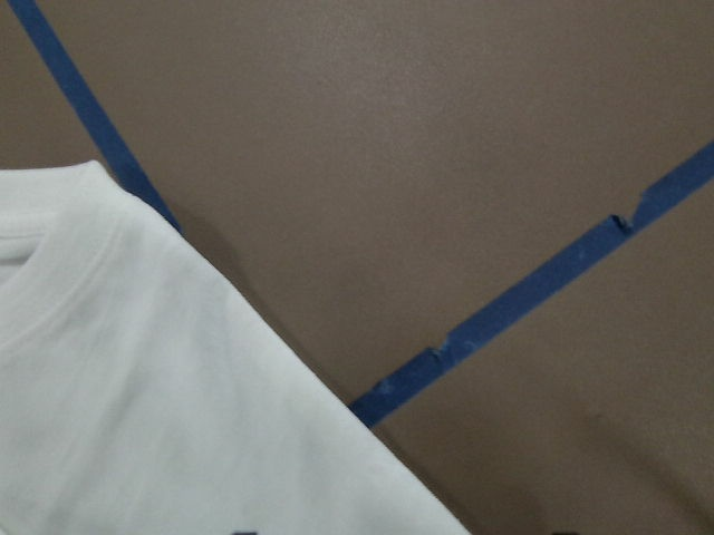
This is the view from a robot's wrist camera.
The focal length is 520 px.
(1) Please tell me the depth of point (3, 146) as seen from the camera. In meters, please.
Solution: Point (3, 146) sits about 0.208 meters away.
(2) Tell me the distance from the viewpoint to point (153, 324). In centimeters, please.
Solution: 18.2 centimeters.
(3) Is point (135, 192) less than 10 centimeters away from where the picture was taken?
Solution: no
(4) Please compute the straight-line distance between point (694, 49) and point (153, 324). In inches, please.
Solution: About 8.4 inches, straight-line.
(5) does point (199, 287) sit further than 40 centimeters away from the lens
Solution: no
